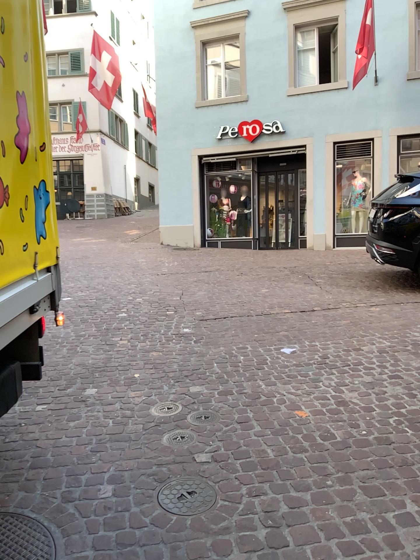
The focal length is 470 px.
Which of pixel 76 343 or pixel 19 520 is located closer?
pixel 19 520

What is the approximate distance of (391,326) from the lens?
15.4ft

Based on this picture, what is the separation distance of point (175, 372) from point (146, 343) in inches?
31.4

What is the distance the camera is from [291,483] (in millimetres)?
2234

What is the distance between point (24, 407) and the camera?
10.1ft

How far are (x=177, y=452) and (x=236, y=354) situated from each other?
1.65 meters

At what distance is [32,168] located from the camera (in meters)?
2.29

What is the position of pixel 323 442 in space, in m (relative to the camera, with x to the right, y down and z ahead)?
(0.63, 0.91, 2.60)

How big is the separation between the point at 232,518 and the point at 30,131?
6.59ft

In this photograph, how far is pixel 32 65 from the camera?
2.32 m

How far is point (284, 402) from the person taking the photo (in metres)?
3.11

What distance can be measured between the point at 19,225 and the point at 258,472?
65.0 inches

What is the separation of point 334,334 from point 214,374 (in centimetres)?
146

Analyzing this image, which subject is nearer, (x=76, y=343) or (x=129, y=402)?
(x=129, y=402)

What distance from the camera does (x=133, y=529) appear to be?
1941 millimetres

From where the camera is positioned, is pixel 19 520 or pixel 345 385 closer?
pixel 19 520

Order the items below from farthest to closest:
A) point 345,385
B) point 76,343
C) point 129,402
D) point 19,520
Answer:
point 76,343
point 345,385
point 129,402
point 19,520

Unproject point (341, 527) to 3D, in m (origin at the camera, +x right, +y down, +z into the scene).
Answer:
(0.54, 1.03, 1.93)

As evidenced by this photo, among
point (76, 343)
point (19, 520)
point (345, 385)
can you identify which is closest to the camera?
point (19, 520)

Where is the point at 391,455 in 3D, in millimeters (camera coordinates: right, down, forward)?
(953, 932, 2469)

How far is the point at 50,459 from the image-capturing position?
97.3 inches

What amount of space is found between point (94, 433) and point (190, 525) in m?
0.98

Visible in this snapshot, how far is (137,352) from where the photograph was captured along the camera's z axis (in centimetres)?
420
